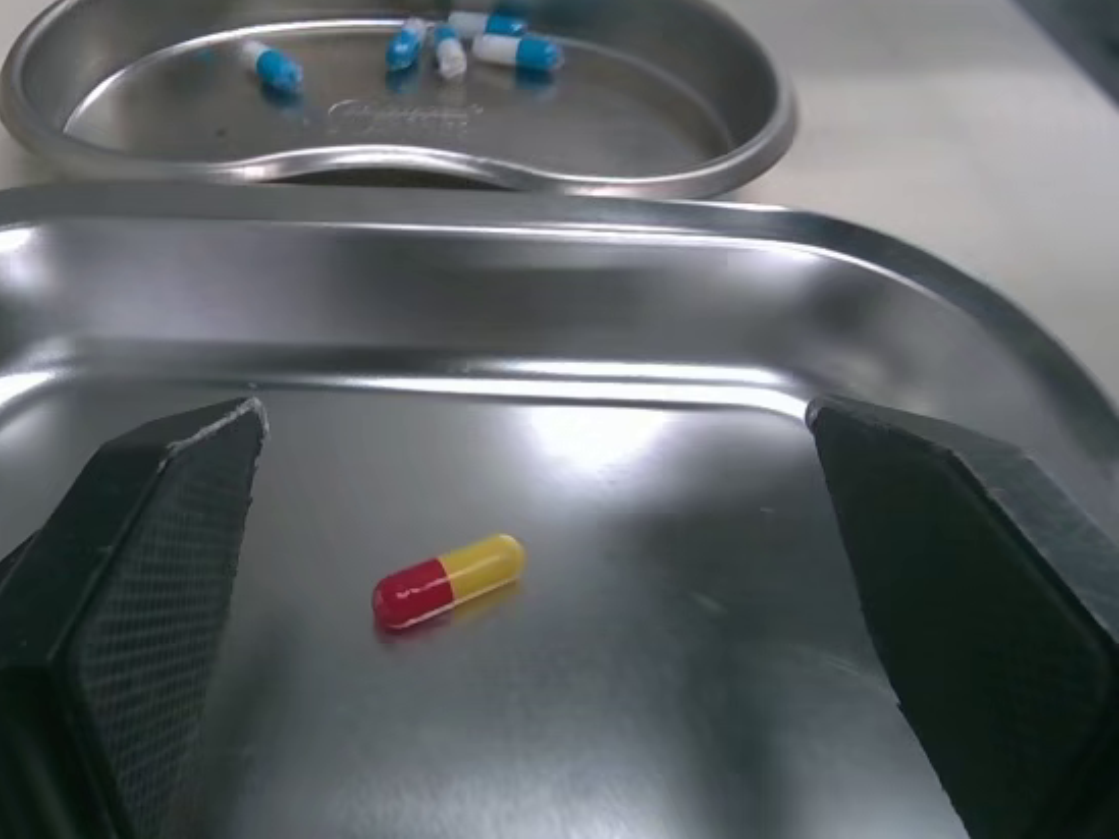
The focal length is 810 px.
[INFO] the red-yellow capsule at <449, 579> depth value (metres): 0.12
